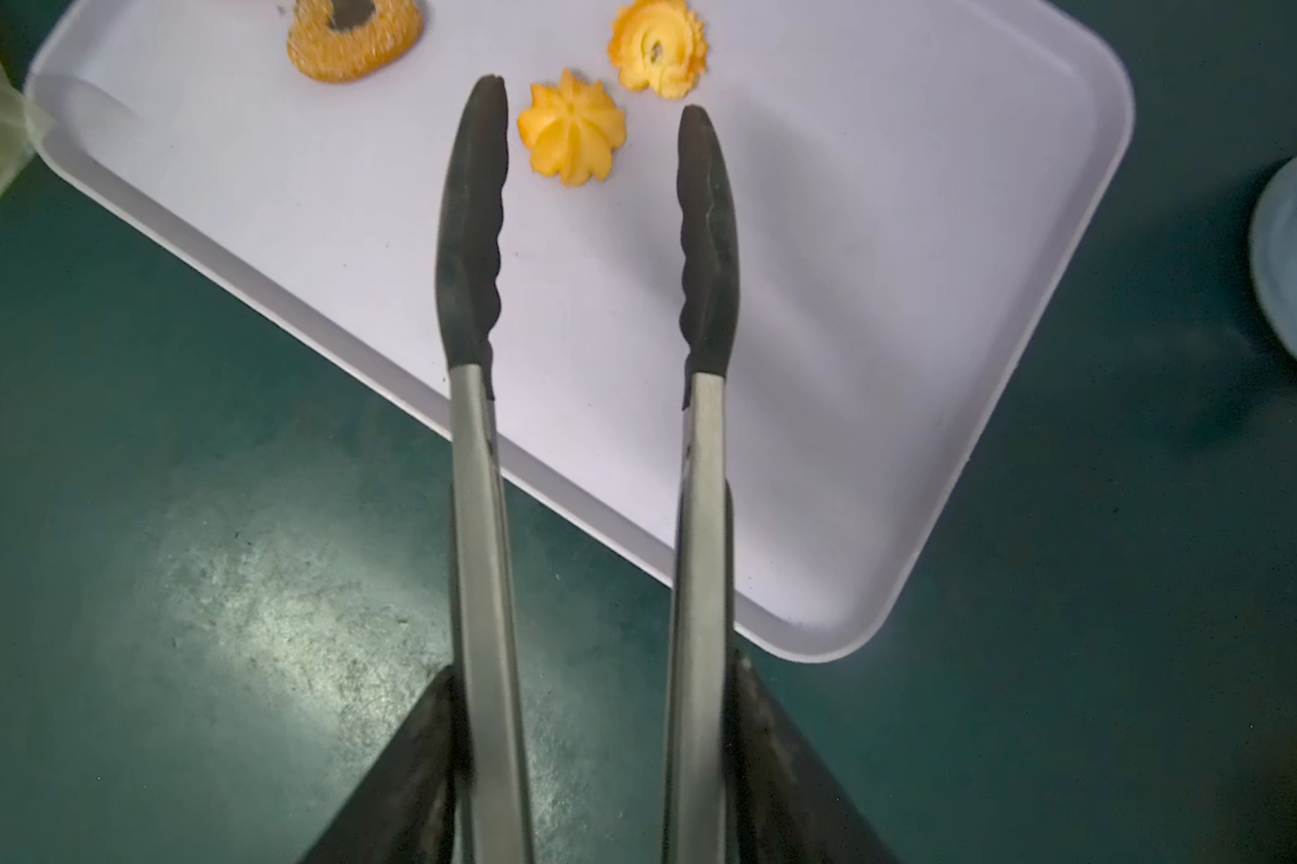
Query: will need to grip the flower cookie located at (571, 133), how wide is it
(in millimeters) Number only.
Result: 39
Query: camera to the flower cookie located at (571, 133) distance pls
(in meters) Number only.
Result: 0.221
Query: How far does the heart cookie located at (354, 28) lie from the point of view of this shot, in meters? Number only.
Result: 0.228
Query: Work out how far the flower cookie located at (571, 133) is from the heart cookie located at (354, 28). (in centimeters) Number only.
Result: 10.3
